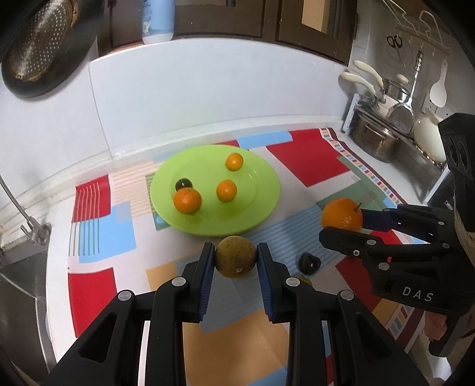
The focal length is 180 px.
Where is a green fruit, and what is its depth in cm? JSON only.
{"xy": [234, 259], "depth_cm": 10.3}
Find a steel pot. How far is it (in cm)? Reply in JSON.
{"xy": [370, 136], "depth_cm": 43.6}
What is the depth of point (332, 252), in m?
0.239
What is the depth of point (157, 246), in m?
0.232
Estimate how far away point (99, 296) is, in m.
0.166
